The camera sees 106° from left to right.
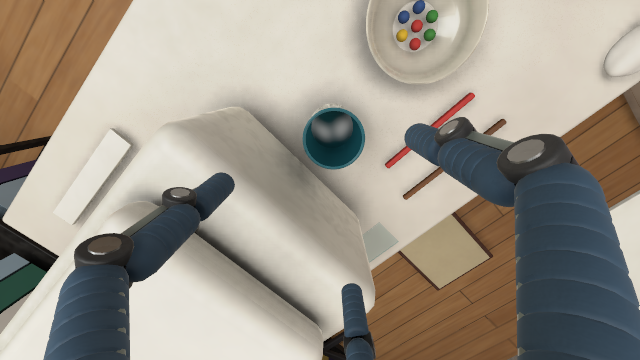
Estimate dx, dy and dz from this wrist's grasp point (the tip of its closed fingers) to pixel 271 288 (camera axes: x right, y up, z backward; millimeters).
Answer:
(-58, -96, -96)

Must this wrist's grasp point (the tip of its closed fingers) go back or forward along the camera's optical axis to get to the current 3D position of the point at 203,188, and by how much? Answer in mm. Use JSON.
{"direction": "back", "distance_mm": 34}

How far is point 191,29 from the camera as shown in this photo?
358 millimetres

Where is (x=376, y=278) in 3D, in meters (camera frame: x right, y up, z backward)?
(0.331, -0.578, -1.433)

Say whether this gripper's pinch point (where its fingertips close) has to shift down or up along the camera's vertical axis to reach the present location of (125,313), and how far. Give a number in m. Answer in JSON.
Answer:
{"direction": "down", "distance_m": 0.017}

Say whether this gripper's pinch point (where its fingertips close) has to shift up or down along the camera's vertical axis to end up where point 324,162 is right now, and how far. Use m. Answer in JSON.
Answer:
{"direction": "up", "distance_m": 0.044}

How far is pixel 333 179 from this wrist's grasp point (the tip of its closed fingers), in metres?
0.275

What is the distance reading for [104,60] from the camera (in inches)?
14.82

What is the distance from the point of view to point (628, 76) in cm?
36.7

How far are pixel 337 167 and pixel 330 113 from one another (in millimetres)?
112

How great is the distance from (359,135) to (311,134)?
9.1 centimetres

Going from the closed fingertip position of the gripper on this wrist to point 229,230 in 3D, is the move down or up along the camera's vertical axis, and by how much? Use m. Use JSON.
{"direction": "down", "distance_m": 0.029}

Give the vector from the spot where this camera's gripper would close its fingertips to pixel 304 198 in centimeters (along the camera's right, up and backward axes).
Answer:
(-2.6, -0.3, -14.4)

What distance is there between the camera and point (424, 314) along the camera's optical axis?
152.8cm

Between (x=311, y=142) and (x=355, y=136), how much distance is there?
6.6 cm

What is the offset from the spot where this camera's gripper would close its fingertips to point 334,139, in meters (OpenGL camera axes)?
(0.018, 0.088, -0.241)

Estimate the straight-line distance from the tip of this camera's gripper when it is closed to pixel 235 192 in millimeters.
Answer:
104

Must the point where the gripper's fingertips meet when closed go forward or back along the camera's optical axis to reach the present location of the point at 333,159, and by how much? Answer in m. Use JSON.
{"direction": "forward", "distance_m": 0.188}

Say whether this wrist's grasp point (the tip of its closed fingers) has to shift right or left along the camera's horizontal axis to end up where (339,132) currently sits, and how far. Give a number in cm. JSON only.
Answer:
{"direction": "right", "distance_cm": 2.6}

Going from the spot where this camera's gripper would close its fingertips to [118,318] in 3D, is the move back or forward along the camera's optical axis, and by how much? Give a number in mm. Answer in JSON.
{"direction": "back", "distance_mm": 101}
